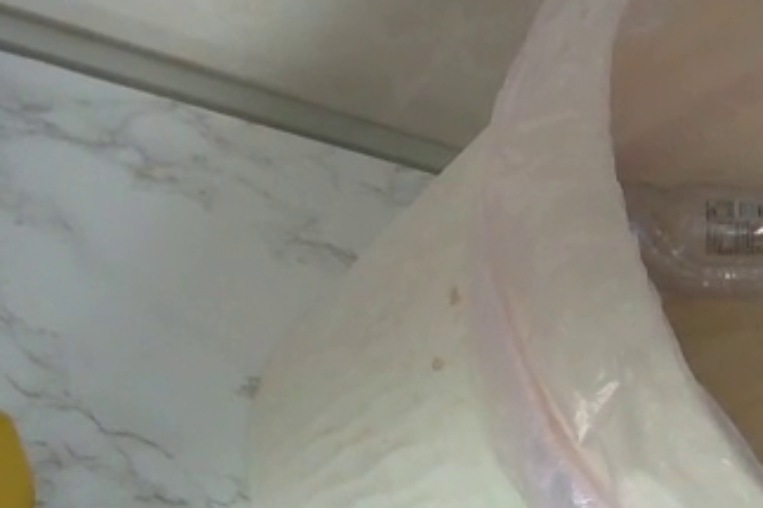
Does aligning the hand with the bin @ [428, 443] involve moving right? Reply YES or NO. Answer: NO
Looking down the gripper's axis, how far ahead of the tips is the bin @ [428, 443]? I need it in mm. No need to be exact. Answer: 165 mm
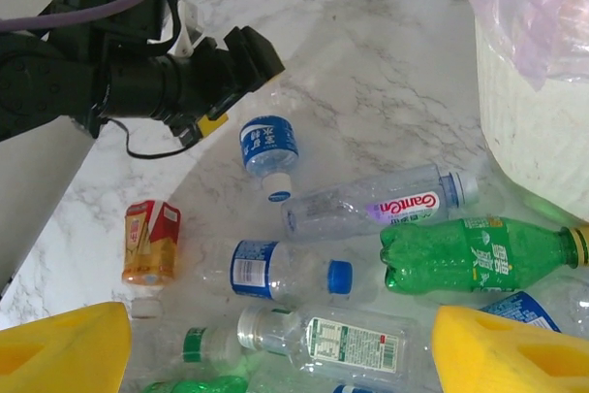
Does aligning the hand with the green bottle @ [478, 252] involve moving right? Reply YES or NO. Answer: YES
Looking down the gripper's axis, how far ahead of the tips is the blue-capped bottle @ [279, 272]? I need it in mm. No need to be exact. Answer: 219 mm
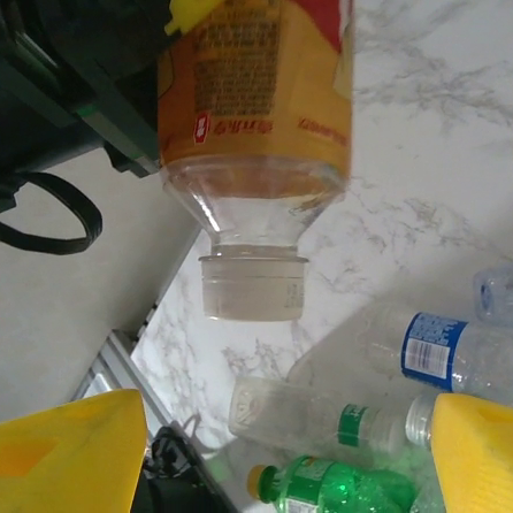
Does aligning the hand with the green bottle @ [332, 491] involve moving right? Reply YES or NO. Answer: YES
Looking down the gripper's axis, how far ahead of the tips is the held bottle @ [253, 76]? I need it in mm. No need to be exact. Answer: 52 mm
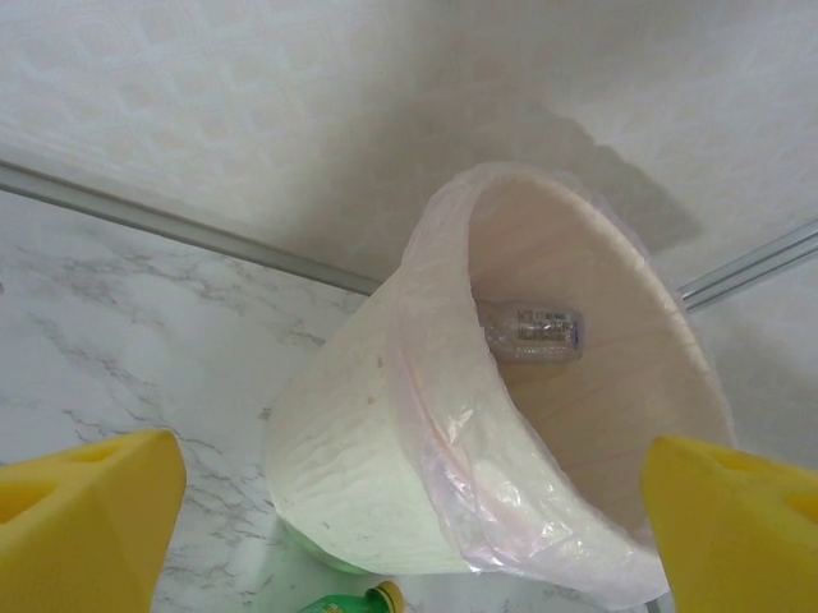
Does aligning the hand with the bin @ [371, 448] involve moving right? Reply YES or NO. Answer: NO
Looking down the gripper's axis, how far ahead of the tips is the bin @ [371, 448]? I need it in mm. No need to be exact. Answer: 154 mm
